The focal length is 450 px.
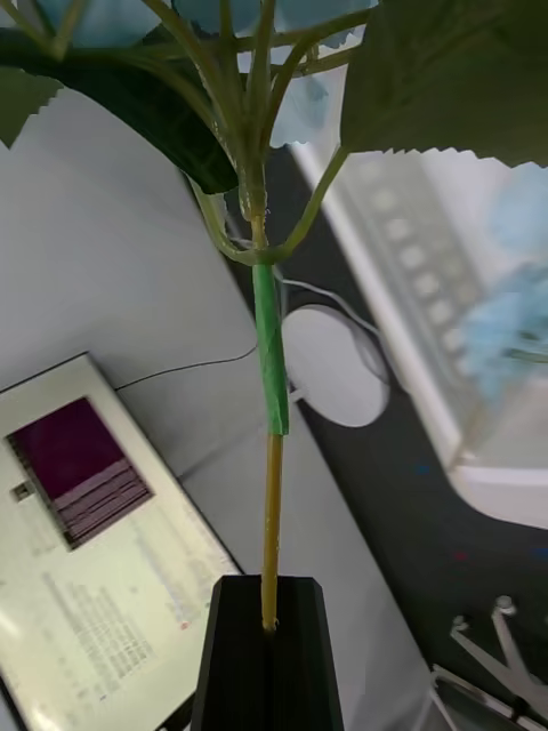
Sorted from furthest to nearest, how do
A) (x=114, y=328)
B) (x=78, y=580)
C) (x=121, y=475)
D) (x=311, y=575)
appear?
(x=311, y=575)
(x=114, y=328)
(x=121, y=475)
(x=78, y=580)

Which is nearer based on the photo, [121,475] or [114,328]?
[121,475]

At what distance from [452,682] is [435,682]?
135 millimetres

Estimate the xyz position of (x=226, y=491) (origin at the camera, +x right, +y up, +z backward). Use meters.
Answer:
(-0.190, -0.535, -1.897)

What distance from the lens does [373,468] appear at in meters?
2.013

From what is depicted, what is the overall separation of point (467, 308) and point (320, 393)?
5.274 ft

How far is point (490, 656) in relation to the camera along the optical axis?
1.891 m

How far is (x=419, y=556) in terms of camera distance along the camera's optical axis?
2.077m

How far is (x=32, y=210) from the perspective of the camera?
5.157ft

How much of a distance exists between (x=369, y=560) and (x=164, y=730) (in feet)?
4.830

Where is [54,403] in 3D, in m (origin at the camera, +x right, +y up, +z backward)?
(-0.706, -0.124, -1.449)

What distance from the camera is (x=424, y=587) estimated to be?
2170mm

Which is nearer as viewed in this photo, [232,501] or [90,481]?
[90,481]

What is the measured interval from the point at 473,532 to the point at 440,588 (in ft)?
1.712

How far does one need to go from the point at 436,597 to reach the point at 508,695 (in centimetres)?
47.3

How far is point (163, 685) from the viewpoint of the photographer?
3.779 feet

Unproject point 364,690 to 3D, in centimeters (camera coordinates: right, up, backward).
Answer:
(46.4, -161.8, -220.3)

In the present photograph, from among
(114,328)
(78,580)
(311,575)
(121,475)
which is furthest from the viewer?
(311,575)

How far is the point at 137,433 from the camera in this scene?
1.469 metres

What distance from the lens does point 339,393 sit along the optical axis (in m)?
1.890

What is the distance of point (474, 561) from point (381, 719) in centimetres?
110.4

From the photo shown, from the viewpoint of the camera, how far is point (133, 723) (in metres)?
1.105

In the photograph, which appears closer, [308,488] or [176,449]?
[176,449]
